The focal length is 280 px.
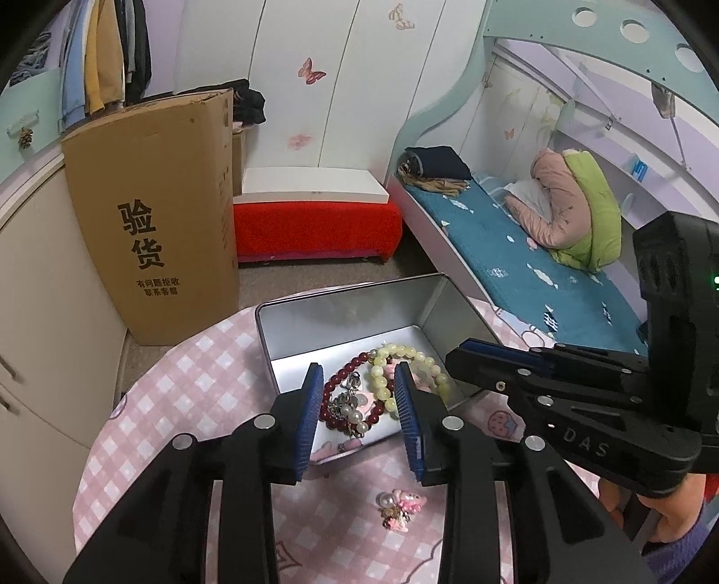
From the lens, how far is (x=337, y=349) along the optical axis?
22.3 cm

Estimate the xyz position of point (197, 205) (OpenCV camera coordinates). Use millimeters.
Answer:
(-404, -236, 572)

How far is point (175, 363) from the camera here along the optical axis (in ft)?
0.59

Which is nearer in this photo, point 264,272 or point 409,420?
point 409,420

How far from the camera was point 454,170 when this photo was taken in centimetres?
120.9

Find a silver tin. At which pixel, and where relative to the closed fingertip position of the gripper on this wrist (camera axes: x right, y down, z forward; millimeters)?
(315, 328), offset (-32, -16, 62)

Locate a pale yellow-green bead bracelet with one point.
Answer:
(407, 355)

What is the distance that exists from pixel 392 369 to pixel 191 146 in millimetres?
605

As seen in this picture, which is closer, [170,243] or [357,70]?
[170,243]

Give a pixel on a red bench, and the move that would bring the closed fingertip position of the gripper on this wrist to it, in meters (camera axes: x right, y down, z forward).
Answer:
(315, 229), offset (-0.197, -0.343, 1.033)

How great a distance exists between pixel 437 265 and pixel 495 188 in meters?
0.81

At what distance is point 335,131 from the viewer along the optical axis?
1.18 meters

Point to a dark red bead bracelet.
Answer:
(335, 382)

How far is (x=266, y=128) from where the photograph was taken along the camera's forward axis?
42.10 inches

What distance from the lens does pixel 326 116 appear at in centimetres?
110.9

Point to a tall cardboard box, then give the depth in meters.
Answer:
[157, 216], 0.544 meters

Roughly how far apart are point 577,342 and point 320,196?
3.770ft

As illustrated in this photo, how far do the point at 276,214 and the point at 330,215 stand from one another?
23.0cm

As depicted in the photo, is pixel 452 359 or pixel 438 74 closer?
pixel 452 359

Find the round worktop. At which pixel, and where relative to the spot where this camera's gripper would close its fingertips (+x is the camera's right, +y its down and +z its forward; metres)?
(202,382), offset (-0.118, 0.026, 0.047)

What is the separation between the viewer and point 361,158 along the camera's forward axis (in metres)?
1.33

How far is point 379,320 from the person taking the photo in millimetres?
221

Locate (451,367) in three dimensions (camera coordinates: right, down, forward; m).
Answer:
(0.052, 0.038, 0.152)
